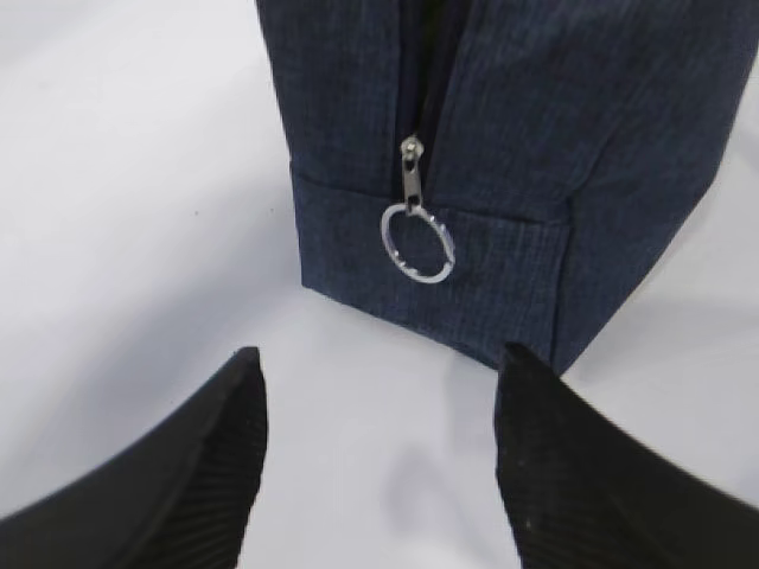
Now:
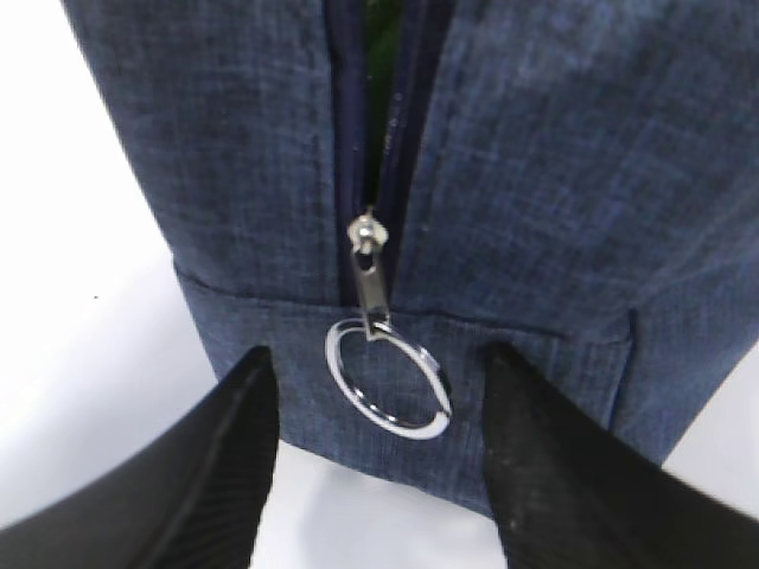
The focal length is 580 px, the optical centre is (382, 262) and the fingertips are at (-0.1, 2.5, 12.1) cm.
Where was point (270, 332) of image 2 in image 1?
[346, 213]
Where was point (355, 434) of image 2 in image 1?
[393, 294]
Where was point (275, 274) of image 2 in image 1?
[354, 174]
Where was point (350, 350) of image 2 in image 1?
[395, 228]
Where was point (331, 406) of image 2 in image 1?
[379, 272]
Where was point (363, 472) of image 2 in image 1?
[396, 324]
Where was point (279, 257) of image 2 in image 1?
[358, 163]
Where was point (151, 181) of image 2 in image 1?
[289, 111]
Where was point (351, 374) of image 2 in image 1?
[394, 246]
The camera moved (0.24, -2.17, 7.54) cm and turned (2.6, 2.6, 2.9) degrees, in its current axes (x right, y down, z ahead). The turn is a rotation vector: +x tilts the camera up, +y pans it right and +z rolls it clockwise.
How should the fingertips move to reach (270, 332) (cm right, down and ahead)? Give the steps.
Same point in image 1: (346, 213)
Lens distortion: small
Without the rotation = (346, 213) rotated by (-2.6, -2.6, -2.9) degrees = (318, 242)
Parallax in y = 242 - 332 = -90 px
Pixels from centre = 242 - 262 = -20 px
Depth = (focal length × move down - pixels from centre × move ahead) / parallax = (580 × (-2.17) - (-20) × 7.54) / (-90) = (-1258.6 - (-150.8)) / (-90) = -1107.8 / (-90) = 12.3 cm
Right of the camera = (x - centre x) × depth / focal length = (270 - 382) × 12.3 / 580 = -2.4 cm
Down from the camera = (y - centre y) × depth / focal length = (332 - 262) × 12.3 / 580 = 1.5 cm
Offset = (right, down, depth) - fingertips = (-2.4, 1.5, 12.3) - (-0.1, 2.5, 12.1) = (-2.3, -1.0, 0.2) cm
Between the fingers? maybe
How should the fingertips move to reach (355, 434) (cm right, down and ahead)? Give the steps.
Same point in image 1: (393, 294)
Lens distortion: small
Without the rotation = (393, 294) rotated by (-2.6, -2.6, -2.9) degrees = (369, 321)
Parallax in y = 321 - 434 = -113 px
Pixels from centre = 321 - 262 = 59 px
Depth = (focal length × move down - pixels from centre × move ahead) / parallax = (580 × (-2.17) - 59 × 7.54) / (-113) = (-1258.6 - 444.86) / (-113) = -1703.46 / (-113) = 15.1 cm
Right of the camera = (x - centre x) × depth / focal length = (355 - 382) × 15.1 / 580 = -0.7 cm
Down from the camera = (y - centre y) × depth / focal length = (434 - 262) × 15.1 / 580 = 4.5 cm
Offset = (right, down, depth) - fingertips = (-0.7, 4.5, 15.1) - (-0.1, 2.5, 12.1) = (-0.6, 2.0, 3.0) cm
Between the fingers? no
